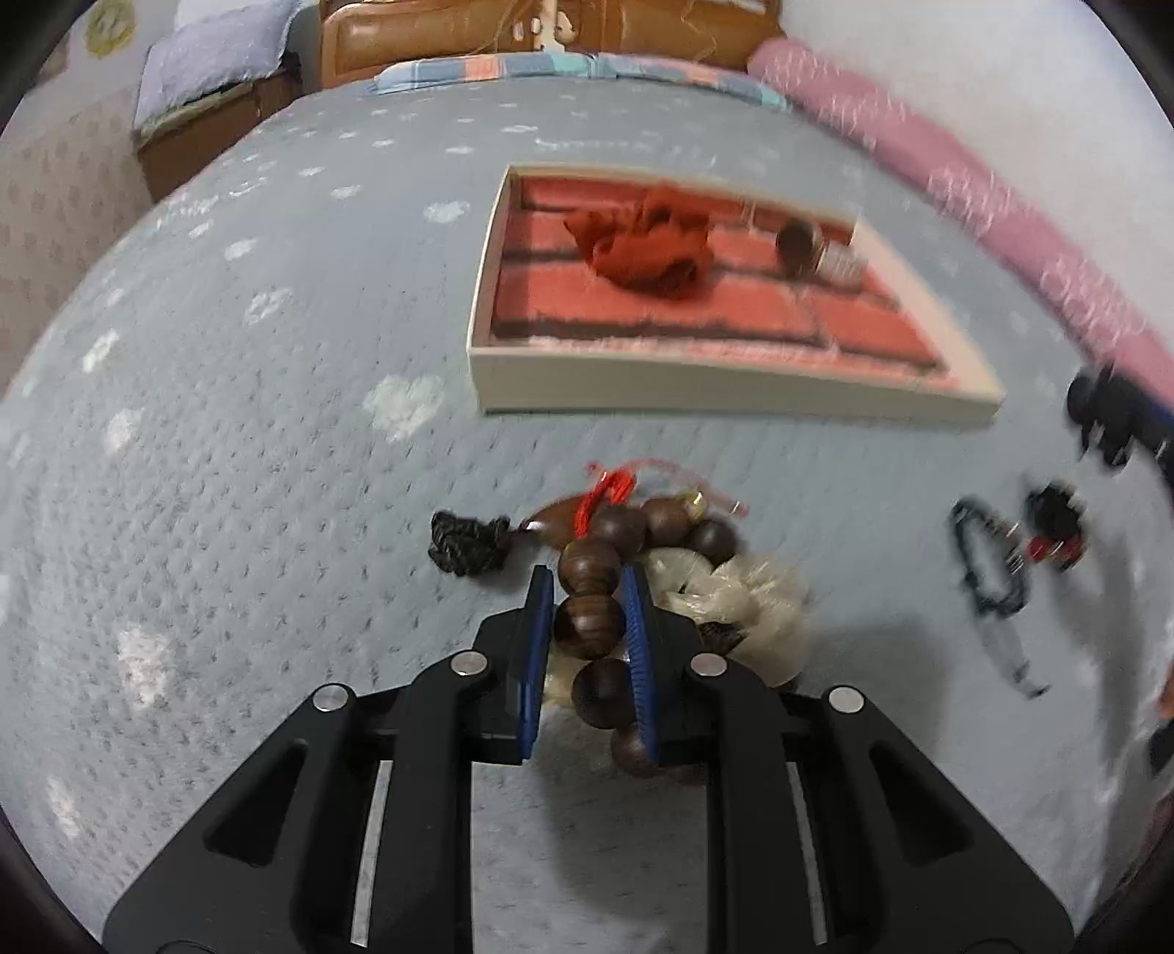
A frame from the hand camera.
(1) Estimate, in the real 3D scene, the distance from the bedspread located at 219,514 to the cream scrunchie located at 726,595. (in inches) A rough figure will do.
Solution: 8in
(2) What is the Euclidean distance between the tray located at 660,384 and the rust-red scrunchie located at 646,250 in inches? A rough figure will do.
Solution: 4in
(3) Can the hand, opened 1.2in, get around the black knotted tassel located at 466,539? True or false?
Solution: true
